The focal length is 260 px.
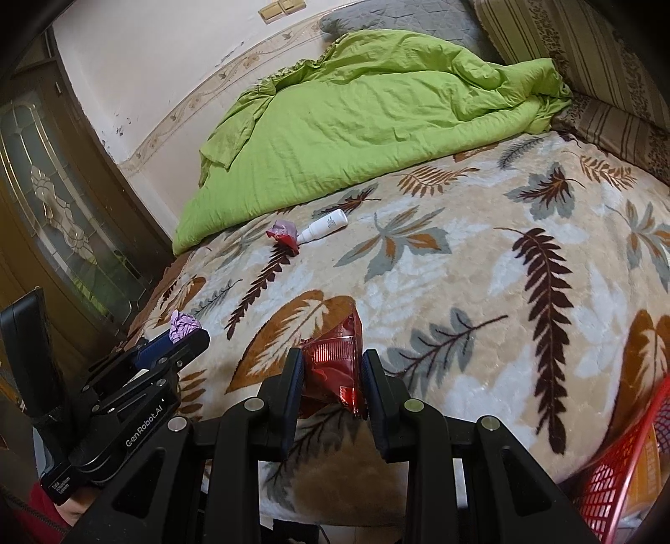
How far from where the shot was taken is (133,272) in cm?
91.6

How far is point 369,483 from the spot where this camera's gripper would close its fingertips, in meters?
0.109

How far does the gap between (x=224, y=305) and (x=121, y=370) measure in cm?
24.7

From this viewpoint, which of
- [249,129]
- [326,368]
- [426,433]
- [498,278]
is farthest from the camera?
[249,129]

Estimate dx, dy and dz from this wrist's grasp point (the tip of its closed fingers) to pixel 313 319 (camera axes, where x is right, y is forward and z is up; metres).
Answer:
(-0.020, 0.160, 0.002)

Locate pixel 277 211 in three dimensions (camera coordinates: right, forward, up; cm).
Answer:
(-13.8, 63.4, 19.9)

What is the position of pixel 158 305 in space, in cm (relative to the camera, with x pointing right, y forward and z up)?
(-47.0, 58.7, -4.4)

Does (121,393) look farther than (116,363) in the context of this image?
No

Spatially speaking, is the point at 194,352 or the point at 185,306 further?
the point at 185,306

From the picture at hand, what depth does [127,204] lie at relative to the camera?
36.05 inches

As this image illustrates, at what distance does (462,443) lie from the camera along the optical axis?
60 millimetres

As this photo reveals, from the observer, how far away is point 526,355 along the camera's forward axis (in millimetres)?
147

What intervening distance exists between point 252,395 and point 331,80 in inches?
34.94

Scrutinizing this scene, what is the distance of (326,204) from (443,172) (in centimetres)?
26.1

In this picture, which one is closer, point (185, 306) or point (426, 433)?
point (426, 433)

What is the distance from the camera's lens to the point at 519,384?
13.7cm

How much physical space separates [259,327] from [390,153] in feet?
1.486

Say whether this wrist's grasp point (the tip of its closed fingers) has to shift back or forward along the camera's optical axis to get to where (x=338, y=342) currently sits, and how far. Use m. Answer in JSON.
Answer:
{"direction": "back", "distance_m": 0.023}

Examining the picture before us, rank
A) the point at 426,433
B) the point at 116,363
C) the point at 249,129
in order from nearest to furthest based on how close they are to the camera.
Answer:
the point at 426,433, the point at 116,363, the point at 249,129

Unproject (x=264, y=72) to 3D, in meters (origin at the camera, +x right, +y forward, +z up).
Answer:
(-0.253, 0.697, 0.828)

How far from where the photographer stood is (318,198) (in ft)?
1.947

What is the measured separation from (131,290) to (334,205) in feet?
3.221

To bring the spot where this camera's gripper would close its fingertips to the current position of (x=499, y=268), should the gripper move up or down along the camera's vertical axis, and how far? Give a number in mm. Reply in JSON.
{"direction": "up", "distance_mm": 57}

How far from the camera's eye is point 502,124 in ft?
1.304

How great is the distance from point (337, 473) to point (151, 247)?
128.7 centimetres

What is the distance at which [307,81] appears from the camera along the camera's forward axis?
666 millimetres

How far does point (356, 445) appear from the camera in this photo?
0.551ft
